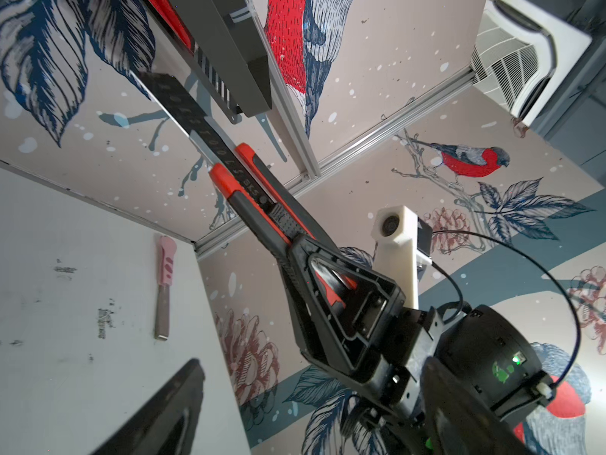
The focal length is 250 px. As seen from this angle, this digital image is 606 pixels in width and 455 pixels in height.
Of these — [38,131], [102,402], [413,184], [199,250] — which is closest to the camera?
[102,402]

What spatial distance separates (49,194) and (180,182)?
0.744 ft

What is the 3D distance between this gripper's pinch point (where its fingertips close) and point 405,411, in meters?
0.09

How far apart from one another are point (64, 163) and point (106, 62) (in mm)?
194

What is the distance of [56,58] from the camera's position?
1.159 ft

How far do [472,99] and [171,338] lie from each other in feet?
3.11

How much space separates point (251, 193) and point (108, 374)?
1.292 feet

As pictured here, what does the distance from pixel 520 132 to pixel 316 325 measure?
0.79 metres

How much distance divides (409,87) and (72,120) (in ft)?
2.46

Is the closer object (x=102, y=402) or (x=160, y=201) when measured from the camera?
(x=102, y=402)

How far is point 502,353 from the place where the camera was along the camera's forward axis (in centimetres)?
18.9

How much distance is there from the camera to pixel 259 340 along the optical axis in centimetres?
69.2

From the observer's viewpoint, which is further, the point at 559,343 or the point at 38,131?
the point at 559,343

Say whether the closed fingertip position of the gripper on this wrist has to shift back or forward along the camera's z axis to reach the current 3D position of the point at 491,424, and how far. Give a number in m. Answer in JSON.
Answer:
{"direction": "back", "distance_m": 0.032}

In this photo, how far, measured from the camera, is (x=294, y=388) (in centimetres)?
63.1

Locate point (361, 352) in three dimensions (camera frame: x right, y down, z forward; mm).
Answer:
(35, 71, 155)

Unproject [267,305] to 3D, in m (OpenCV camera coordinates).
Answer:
(-0.096, 0.200, 0.713)

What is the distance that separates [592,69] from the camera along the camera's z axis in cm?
150.8

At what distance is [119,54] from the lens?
380 millimetres

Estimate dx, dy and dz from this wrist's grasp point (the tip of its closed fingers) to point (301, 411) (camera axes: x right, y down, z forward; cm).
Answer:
(-0.5, 35.8, 51.7)

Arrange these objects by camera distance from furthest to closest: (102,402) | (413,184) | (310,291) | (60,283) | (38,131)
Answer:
(413,184)
(38,131)
(60,283)
(102,402)
(310,291)

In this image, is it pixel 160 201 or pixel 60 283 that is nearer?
pixel 60 283

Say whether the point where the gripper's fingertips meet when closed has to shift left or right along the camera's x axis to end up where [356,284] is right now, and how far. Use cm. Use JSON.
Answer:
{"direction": "right", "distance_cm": 3.7}

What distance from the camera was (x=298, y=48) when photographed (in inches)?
19.00

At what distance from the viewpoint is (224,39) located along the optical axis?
26.4cm

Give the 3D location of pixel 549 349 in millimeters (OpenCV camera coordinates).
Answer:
(494, 228, 499)

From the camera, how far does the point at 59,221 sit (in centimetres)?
42.2
